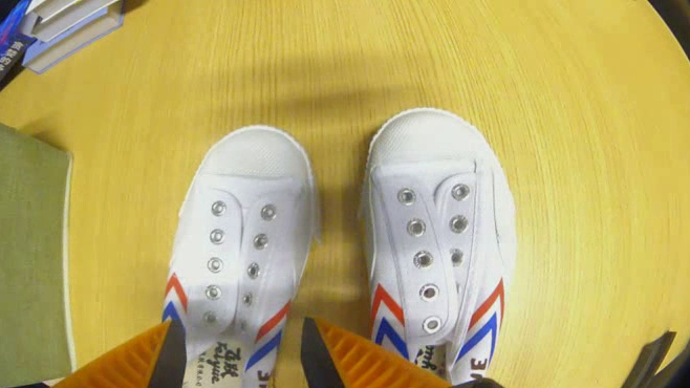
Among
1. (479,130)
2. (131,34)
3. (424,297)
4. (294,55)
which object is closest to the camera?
(424,297)

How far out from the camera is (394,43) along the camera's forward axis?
245mm

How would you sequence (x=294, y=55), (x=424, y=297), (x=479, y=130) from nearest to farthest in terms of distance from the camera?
(x=424, y=297) < (x=479, y=130) < (x=294, y=55)

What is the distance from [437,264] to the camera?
0.16m

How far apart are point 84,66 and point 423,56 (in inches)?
14.84

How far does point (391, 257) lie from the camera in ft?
0.56

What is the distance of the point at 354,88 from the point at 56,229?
0.30 metres

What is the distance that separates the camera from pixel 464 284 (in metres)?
0.16

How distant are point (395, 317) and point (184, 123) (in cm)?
23.2

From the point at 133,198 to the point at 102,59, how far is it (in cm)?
21.9

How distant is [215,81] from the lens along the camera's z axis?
263 mm

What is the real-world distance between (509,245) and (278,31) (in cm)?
25.6

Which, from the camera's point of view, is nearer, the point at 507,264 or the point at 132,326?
the point at 507,264

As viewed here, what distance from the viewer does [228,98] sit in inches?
10.11

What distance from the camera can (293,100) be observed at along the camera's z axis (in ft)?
0.81

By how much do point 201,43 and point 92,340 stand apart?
0.34 meters

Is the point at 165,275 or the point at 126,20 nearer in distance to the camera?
the point at 165,275

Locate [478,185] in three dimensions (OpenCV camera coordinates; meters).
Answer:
(0.071, -0.005, 0.171)

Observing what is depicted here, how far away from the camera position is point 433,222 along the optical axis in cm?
17.0

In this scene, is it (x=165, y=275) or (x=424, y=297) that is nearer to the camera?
(x=424, y=297)

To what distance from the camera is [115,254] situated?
0.24 meters

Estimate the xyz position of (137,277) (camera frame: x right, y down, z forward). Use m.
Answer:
(-0.161, 0.080, 0.231)

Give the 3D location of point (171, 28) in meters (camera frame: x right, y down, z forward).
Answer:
(-0.170, -0.205, 0.291)
